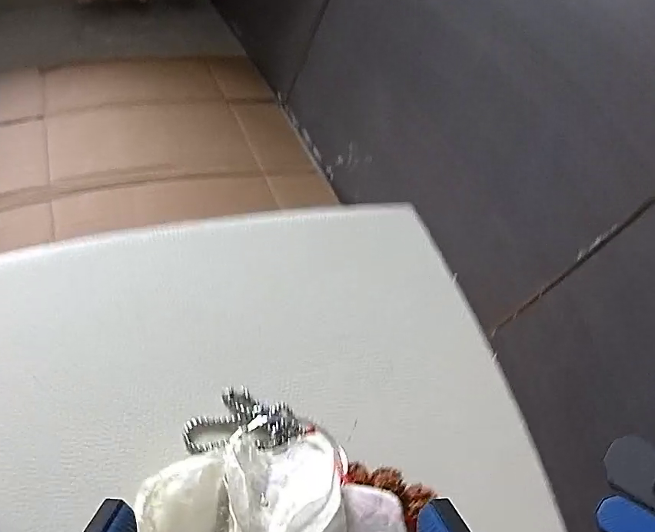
**Question:** So how far away from us is the point at (432, 221) in this picture? Round it.
**Answer:** The camera sees the point at (432, 221) at a depth of 0.78m.

**Question:** From where this photo was taken, how far away is the point at (350, 151)? Round it.
**Answer:** The distance from the camera to the point at (350, 151) is 0.94m.

**Question:** Which one is closer up, the point at (459, 338) or the point at (154, 70)?
**Answer:** Of the point at (459, 338) and the point at (154, 70), the lower depth value goes to the point at (459, 338).

**Question:** Looking at this photo, what's the depth of the point at (234, 286)? Round it.
**Answer:** From the lens, the point at (234, 286) is about 0.23m away.

**Question:** distance from camera to the point at (43, 253)? Round it.
**Answer:** The distance from the camera to the point at (43, 253) comes out to 0.20m.

**Question:** What is the depth value of the point at (405, 410)? Round it.
**Answer:** From the lens, the point at (405, 410) is about 0.23m away.

